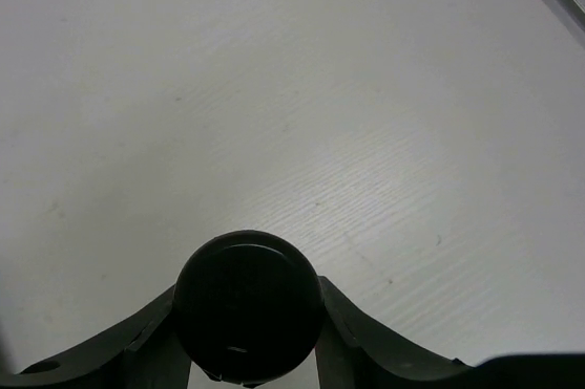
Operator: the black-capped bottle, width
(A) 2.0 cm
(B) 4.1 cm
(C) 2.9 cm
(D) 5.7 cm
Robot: B
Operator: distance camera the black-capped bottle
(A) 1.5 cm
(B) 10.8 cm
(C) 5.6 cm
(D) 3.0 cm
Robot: B
